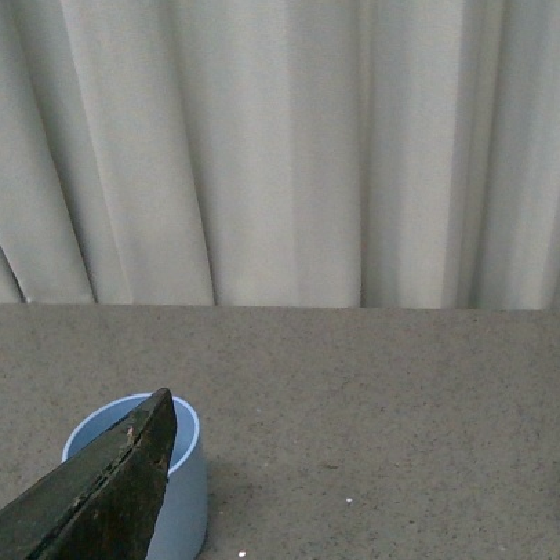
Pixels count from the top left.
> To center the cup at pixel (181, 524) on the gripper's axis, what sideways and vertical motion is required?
Left: 110 mm; down: 231 mm.
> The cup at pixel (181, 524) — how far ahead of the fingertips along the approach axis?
Around 140 mm.
